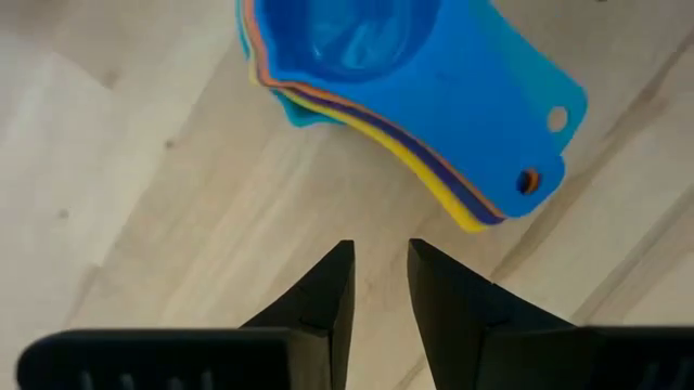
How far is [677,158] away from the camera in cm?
16.8

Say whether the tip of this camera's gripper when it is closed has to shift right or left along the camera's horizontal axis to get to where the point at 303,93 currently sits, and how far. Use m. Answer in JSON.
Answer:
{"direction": "left", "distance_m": 0.027}

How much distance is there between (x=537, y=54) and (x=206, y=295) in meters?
0.21

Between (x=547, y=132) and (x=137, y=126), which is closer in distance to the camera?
(x=547, y=132)

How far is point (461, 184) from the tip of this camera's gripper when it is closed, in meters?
0.04

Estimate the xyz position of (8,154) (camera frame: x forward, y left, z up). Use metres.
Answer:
(0.213, 0.210, 0.027)

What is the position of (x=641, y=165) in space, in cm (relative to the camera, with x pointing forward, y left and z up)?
(17.1, -14.3, 1.6)

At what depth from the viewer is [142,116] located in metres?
0.20

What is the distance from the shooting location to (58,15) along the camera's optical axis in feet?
0.65

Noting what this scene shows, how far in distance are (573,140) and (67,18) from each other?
28.3 cm

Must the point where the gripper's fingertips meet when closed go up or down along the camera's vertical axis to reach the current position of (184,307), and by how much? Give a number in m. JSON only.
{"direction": "down", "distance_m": 0.047}

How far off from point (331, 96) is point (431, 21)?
4.0cm

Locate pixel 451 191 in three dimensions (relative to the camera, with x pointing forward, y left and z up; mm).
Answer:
(130, -38, 3)

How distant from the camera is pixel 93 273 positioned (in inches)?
8.50

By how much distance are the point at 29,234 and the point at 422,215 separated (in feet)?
0.79

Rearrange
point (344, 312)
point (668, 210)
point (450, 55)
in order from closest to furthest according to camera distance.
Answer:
point (344, 312) < point (450, 55) < point (668, 210)

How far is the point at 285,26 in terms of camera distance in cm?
11.8

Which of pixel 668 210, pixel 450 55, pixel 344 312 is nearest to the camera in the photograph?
pixel 344 312

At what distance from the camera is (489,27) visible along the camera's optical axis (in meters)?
0.12

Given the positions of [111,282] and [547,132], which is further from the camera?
[111,282]

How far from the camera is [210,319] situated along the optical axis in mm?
210

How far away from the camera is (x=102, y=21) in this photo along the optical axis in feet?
0.64

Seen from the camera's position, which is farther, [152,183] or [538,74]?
[152,183]

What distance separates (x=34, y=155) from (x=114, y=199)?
5.8 cm

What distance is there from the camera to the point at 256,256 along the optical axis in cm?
20.1

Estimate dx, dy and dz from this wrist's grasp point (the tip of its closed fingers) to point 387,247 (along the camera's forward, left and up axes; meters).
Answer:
(0.082, -0.010, -0.008)

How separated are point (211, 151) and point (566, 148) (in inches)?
7.37
